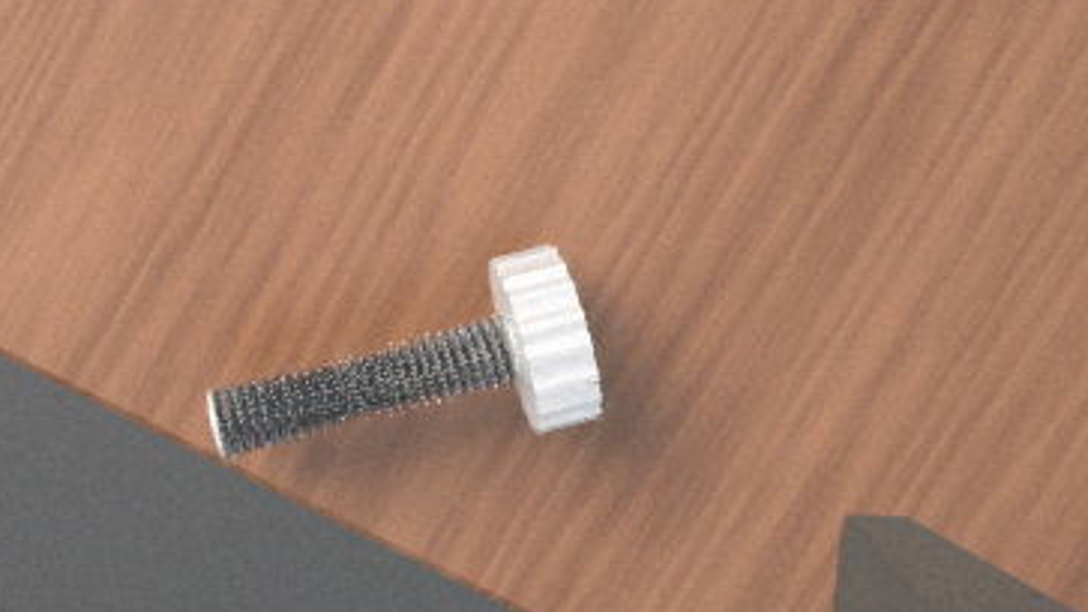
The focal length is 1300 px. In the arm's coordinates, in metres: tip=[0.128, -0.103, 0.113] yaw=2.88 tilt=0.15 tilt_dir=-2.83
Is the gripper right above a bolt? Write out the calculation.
Bolt: at (484, 352)
Where the gripper would land: (338, 276)
Error right in the image: about 0.023 m
Error up in the image: about -0.008 m
Image right, in the arm's axes = (cos(yaw), sin(yaw)) = (cos(2.88), sin(2.88)) = (-0.966, 0.259)
Image up, in the arm's axes = (-sin(yaw), cos(yaw)) = (-0.259, -0.966)
Move = error right * image right + error up * image up = 0.023 * (-0.966, 0.259) + (-0.008) * (-0.259, -0.966) = (-0.020, 0.014) m
Goal = tip + move = (0.128, -0.103) + (-0.020, 0.014) = (0.108, -0.089) m
Distance to move = sqrt((-0.020)^2 + 0.014^2) = 0.024 m
Lined up (within 0.02 m)? 0.024 >= 0.02, so no
